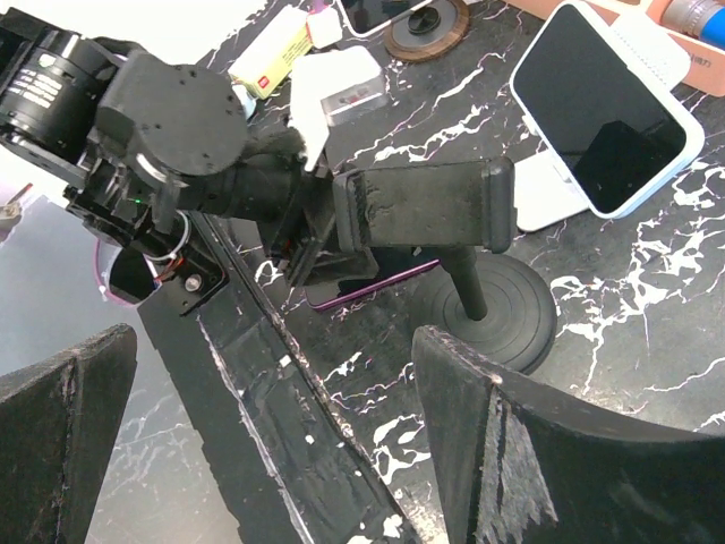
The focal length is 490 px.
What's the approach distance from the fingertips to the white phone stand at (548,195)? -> Around 22.7 centimeters forward.
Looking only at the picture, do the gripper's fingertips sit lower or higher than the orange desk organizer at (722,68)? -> The gripper's fingertips are lower in the picture.
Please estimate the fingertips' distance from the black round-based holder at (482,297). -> Around 24.4 centimeters to the black round-based holder at (482,297).
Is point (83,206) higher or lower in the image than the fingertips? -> Point (83,206) is higher in the image.
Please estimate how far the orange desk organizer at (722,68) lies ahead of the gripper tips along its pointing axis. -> The orange desk organizer at (722,68): 26.9 centimeters.
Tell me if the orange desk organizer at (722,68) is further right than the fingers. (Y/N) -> Y
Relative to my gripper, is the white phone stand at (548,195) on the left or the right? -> Right, judging by the image.
